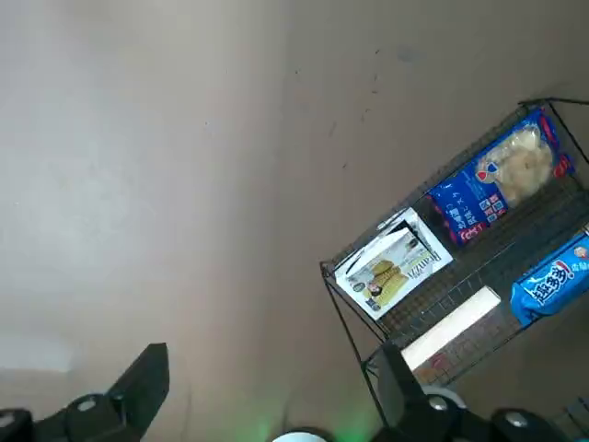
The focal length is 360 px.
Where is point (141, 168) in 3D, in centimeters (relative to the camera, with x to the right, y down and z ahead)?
(-24.5, -8.5, 56.4)

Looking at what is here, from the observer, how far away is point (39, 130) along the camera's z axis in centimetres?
55.1

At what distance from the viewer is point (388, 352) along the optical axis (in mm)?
128

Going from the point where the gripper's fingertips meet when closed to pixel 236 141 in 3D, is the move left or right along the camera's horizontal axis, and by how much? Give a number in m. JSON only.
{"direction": "left", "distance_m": 0.083}

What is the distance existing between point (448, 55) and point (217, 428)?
75.8 cm

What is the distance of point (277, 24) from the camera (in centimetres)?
51.4

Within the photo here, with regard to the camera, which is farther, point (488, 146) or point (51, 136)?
point (51, 136)

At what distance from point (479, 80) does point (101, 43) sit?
1.850 feet

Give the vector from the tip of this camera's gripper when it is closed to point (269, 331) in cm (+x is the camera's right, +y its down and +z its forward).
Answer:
(-3.8, 13.6, 47.1)

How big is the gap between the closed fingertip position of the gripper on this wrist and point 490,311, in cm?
33.3

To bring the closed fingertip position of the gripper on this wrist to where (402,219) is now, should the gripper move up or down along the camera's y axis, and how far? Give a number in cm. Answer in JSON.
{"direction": "up", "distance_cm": 5.9}

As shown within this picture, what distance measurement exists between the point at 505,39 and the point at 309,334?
0.56 m

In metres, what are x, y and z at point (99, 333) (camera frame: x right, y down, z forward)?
(-0.350, 0.199, 0.632)

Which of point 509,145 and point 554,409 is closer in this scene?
point 509,145

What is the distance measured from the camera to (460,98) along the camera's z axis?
53.6cm

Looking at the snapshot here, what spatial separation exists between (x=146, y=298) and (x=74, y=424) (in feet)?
1.87

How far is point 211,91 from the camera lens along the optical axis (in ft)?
1.76

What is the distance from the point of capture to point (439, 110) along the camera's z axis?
0.54m

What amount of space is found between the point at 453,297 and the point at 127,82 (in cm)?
62.9

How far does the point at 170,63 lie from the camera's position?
528mm

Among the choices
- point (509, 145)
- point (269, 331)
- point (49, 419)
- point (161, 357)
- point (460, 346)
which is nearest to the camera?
point (49, 419)

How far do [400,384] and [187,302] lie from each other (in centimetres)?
56.1

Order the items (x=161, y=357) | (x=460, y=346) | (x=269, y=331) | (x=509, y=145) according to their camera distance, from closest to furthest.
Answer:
(x=161, y=357) < (x=460, y=346) < (x=509, y=145) < (x=269, y=331)

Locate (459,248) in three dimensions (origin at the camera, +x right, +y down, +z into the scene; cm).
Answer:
(26.9, 4.2, 58.3)

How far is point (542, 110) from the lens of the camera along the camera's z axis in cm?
50.0

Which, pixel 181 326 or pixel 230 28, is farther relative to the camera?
pixel 181 326

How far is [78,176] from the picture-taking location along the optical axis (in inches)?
22.34
